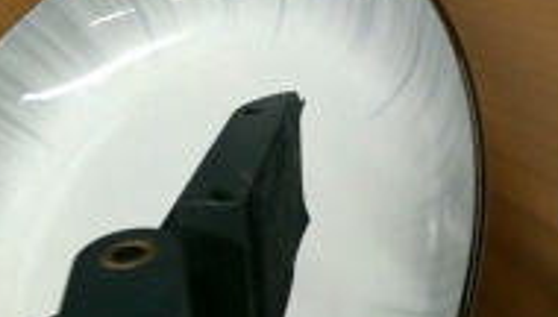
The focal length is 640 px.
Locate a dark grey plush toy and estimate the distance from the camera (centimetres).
Not found
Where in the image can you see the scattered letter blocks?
Not in frame
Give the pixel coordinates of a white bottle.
No white bottle visible
